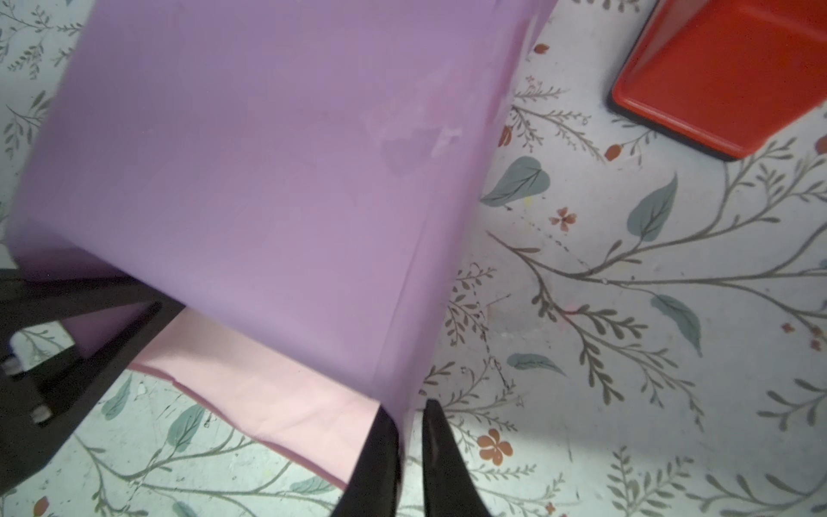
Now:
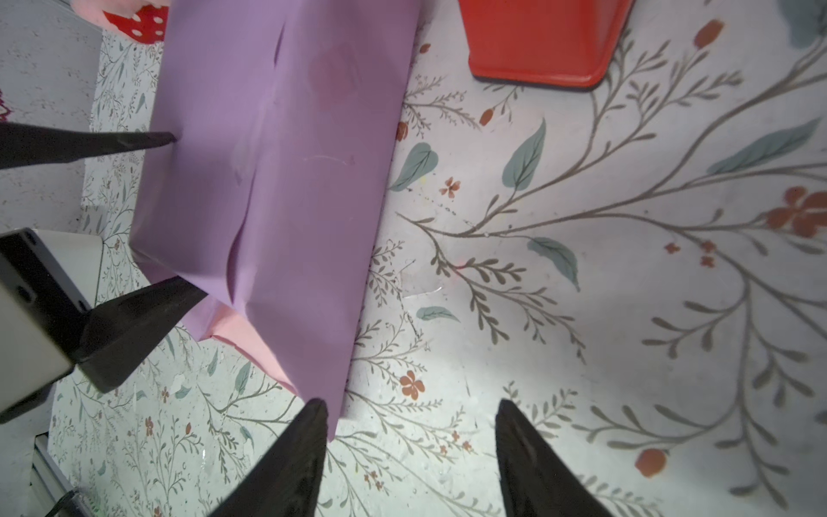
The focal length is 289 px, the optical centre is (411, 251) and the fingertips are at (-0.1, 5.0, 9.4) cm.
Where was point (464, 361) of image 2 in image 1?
[568, 421]
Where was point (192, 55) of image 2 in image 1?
out of view
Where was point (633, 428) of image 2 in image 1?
[745, 496]
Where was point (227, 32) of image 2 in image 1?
out of view
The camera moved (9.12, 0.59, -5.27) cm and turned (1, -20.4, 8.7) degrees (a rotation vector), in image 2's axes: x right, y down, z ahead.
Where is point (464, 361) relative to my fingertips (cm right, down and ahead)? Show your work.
In image 1: (568, 421)
Lens distortion: small
With the camera's turn undone = (568, 421) rotated by (-1, 20.4, -8.7) degrees = (785, 447)
Disparity in x = 785 - 464 = 321 px
Pixels from centre = 785 - 411 = 374 px
Depth = (focal length * move right - pixels from centre * move ahead) / disparity = (289 * 9.12 - 374 * (-5.27)) / 321 = (2635.68 - (-1970.98)) / 321 = 4606.66 / 321 = 14.4 cm
Right of the camera ~ 2.7 cm
Down from the camera ~ 5.1 cm
From the fingertips = (right, down, depth) - fingertips = (2.7, 5.1, 14.4) - (-0.1, 5.0, 9.4) = (2.8, 0.1, 5.0) cm
Is that point where the fingertips would close? no
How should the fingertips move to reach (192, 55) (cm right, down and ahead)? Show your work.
In image 1: out of view, so can't triangulate
Estimated depth ~ 15.3 cm
Right of the camera ~ -11.7 cm
Down from the camera ~ -9.7 cm
From the fingertips = (right, down, depth) - fingertips = (-11.7, -9.7, 15.3) - (-0.1, 5.0, 9.4) = (-11.6, -14.7, 5.9) cm
Is that point where the fingertips would close? no
